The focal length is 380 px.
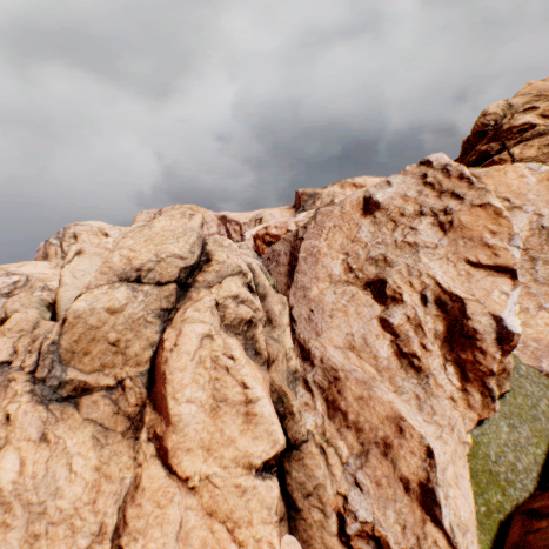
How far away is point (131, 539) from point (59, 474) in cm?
168

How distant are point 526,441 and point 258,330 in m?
5.30

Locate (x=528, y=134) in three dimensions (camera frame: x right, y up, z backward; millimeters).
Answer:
(8889, 4922, -13598)

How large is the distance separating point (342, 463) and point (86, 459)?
4636 millimetres

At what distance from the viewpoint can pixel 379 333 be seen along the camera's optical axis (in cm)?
827

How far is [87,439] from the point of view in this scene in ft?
22.1

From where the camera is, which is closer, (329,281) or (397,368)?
(397,368)

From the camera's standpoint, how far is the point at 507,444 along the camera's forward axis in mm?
7226

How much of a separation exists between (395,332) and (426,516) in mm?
3243

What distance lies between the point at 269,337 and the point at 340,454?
2.67 m

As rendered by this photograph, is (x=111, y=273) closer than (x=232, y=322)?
No

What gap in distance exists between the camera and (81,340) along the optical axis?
774cm

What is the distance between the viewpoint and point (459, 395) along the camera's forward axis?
24.9 feet

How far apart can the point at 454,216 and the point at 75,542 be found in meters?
9.35

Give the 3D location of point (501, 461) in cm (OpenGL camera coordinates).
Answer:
(405, -335, -706)

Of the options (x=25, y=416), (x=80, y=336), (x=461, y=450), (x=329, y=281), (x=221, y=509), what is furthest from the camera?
(x=329, y=281)

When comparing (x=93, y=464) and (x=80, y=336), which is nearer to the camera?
(x=93, y=464)

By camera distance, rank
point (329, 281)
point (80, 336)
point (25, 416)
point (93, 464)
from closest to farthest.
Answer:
1. point (93, 464)
2. point (25, 416)
3. point (80, 336)
4. point (329, 281)

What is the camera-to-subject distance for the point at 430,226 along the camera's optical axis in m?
8.92

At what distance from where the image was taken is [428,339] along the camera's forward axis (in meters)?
7.85

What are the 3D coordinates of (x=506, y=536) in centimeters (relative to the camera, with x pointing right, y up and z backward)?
(368, -419, -634)

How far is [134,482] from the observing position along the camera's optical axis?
6.00 metres
